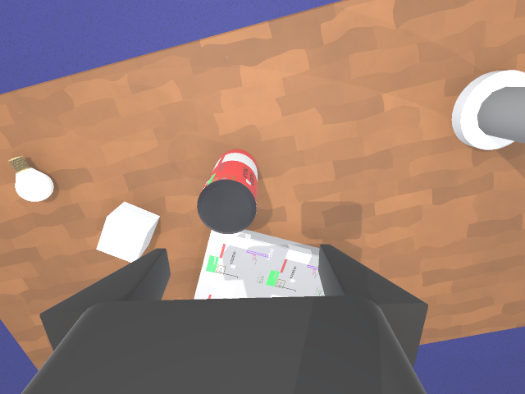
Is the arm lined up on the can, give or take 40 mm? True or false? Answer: true
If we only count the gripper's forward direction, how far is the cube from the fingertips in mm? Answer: 191 mm
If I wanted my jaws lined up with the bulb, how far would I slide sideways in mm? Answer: left 268 mm
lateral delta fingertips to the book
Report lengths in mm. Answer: right 5 mm
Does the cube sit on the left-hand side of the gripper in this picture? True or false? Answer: true
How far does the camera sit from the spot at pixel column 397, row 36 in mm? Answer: 322 mm
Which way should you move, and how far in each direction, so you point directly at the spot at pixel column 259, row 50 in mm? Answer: right 9 mm, up 118 mm
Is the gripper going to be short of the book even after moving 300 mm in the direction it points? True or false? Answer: false
